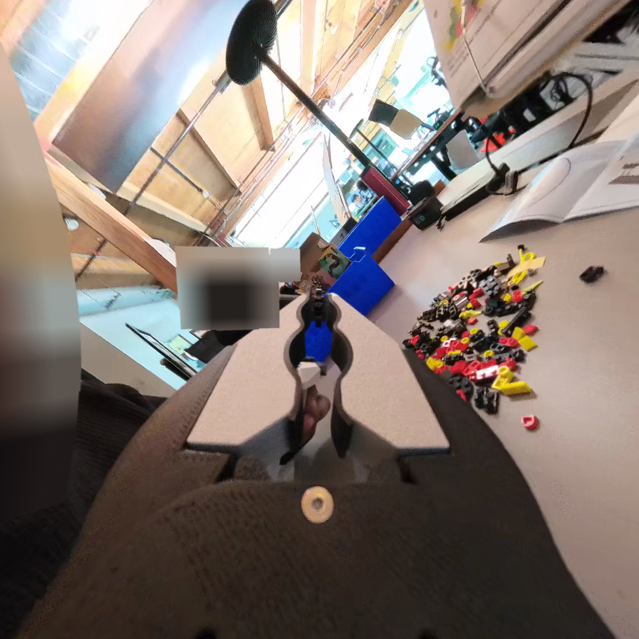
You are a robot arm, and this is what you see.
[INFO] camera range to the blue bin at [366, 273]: 57.7 cm.
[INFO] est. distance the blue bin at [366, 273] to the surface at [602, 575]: 51.2 cm.
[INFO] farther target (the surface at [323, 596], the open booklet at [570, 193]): The open booklet at [570, 193].
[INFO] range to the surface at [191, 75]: 219.8 cm.
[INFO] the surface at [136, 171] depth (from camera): 341.1 cm.
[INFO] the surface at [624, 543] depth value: 10.7 cm.
